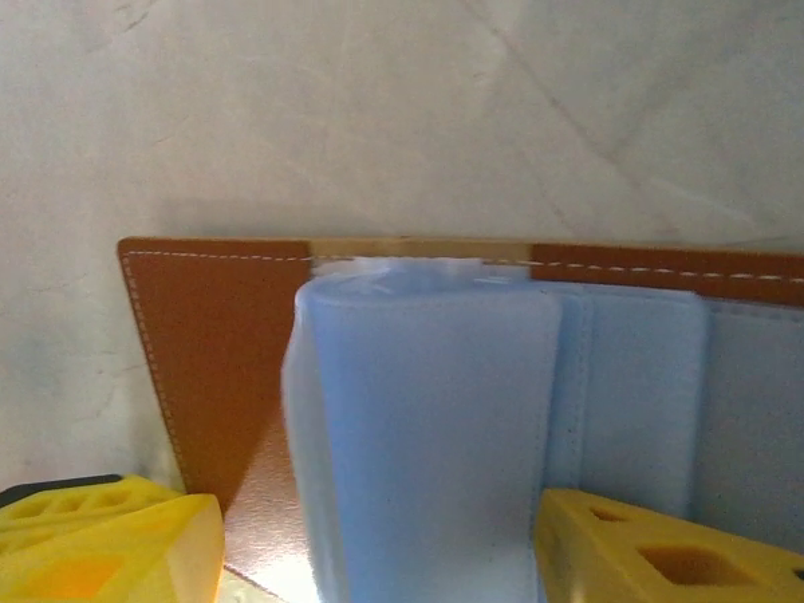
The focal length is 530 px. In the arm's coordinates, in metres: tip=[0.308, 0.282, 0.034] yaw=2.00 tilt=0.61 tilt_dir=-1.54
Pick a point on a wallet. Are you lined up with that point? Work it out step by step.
Wallet: pixel (716, 354)
Going straight down, the gripper lands at: (400, 500)
Gap right in the image ≈ 0.046 m
Gap up in the image ≈ 0.033 m
Image right, in the arm's axes = (cos(yaw), sin(yaw)) = (cos(2.00), sin(2.00)) = (-0.416, 0.909)
Image up, in the arm's axes = (-sin(yaw), cos(yaw)) = (-0.909, -0.416)
Move = gap right · image right + gap up · image up = 0.046 · (-0.416, 0.909) + 0.033 · (-0.909, -0.416) = (-0.049, 0.028) m
Target = tip + move = (0.308, 0.282) + (-0.049, 0.028) = (0.259, 0.310) m
Distance to move = √((-0.049)² + 0.028²) = 0.056 m
Lined up (within 0.02 m)? 0.056 ≥ 0.02, so no
